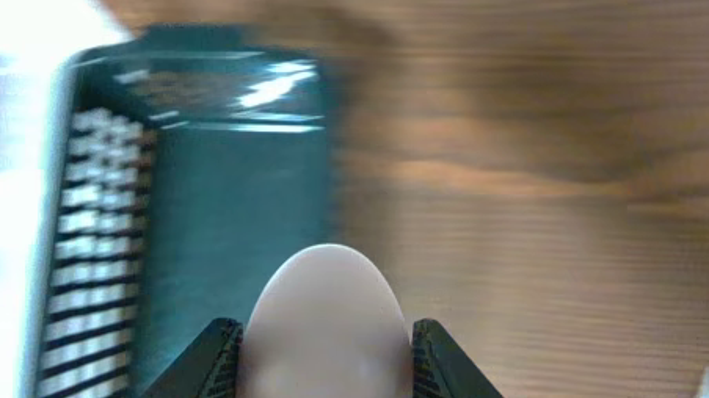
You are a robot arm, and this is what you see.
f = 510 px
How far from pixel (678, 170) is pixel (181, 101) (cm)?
27.0 centimetres.
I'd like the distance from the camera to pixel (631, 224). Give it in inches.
11.1 inches.
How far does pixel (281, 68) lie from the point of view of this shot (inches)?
8.7 inches.
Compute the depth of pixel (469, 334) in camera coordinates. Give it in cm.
28.2 centimetres.
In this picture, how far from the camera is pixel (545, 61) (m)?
0.292 metres.
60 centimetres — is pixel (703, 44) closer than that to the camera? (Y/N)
Y.
